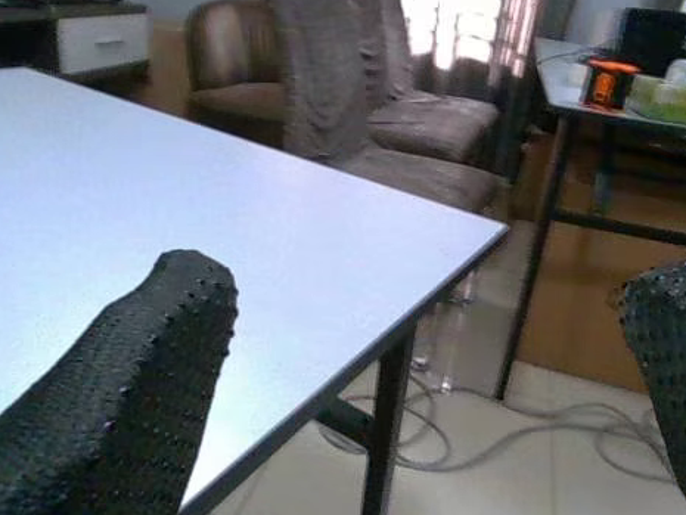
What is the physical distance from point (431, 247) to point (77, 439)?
0.496 meters

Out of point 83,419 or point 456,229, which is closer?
point 83,419

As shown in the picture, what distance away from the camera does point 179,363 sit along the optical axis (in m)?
0.077

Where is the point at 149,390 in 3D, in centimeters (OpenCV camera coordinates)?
(-2.2, 1.5, 7.1)

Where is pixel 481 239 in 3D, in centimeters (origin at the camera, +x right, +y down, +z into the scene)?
(13.6, -1.7, 57.4)

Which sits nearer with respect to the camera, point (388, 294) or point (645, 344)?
point (645, 344)

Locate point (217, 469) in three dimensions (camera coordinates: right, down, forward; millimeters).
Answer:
(-62, 106, 308)

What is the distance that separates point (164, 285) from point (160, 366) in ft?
0.055

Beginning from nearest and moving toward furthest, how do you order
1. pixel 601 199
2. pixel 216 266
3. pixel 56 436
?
pixel 56 436 → pixel 216 266 → pixel 601 199

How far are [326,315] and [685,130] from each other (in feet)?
2.737

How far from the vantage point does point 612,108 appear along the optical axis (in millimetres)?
1014

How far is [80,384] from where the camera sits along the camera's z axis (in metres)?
0.067

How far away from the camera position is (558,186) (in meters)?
1.126

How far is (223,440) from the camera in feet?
1.052

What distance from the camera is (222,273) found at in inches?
3.61

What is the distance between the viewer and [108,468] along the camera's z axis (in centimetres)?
6.3

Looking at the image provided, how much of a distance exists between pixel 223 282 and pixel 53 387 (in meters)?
0.028

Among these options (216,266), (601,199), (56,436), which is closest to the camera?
(56,436)

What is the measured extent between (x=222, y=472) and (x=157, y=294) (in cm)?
25.1

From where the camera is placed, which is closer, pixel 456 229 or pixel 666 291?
pixel 666 291

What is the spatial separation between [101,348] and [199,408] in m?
0.018

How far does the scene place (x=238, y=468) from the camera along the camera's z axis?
0.318 metres

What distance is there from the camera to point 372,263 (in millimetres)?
512
